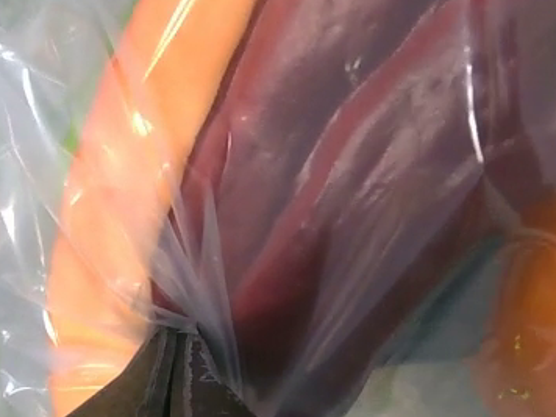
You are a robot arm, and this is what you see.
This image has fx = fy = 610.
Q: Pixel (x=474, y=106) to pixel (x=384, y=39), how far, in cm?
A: about 3.3 cm
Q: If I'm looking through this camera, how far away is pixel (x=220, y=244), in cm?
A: about 18.0 cm
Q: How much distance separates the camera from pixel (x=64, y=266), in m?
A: about 0.189 m
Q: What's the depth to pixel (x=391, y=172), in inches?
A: about 7.2 in
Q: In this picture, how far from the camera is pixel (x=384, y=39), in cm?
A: about 18.9 cm
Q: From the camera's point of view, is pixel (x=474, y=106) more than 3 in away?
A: yes
